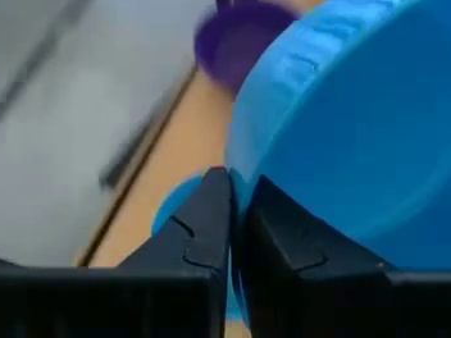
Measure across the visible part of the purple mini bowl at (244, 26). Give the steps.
Physical size ~ 10.4 cm
Edges: (207, 72), (265, 2)
Size in the image = sqrt((265 - 207)**2 + (72 - 2)**2) = 91 px
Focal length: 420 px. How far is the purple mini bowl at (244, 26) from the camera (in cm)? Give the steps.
Distance = focal length * physical size / size in the image = 420 * 10.4 / 91 = 48.0 cm
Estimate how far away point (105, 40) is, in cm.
195.8
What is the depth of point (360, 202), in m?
0.148
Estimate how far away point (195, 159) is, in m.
0.452
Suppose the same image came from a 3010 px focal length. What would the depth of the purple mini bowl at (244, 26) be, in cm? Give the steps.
Distance = focal length * physical size / size in the image = 3010 * 10.4 / 91 = 344.0 cm
